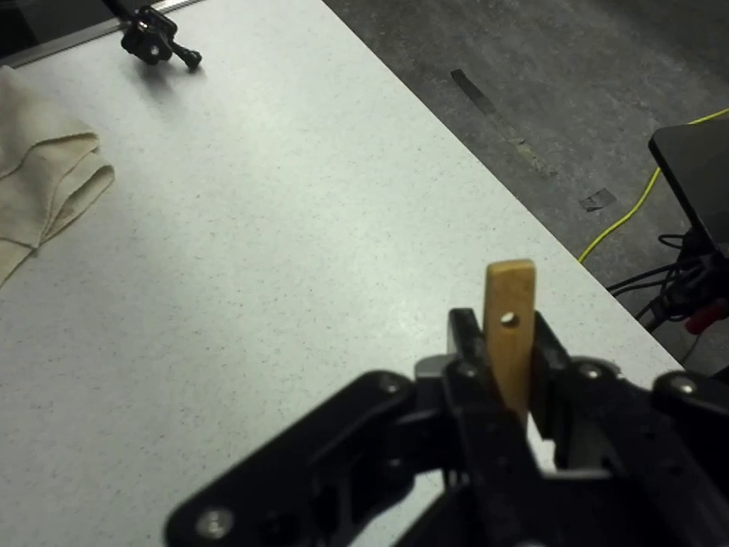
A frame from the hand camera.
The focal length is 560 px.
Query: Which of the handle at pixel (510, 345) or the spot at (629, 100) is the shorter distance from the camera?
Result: The nearer to the camera, of the handle at pixel (510, 345) and the spot at (629, 100), is the handle at pixel (510, 345).
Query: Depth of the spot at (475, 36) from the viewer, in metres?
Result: From the lens, the spot at (475, 36) is about 1.897 metres away.
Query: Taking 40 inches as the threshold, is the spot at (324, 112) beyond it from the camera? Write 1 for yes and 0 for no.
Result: 0
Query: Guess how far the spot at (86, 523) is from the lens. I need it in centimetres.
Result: From the viewpoint of this photo, the spot at (86, 523) is 34.5 centimetres away.
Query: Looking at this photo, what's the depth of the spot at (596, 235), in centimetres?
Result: The distance between the lens and the spot at (596, 235) is 150.5 centimetres.
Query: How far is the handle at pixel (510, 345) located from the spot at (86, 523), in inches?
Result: As the crow flies, the handle at pixel (510, 345) to the spot at (86, 523) is 12.5 inches.
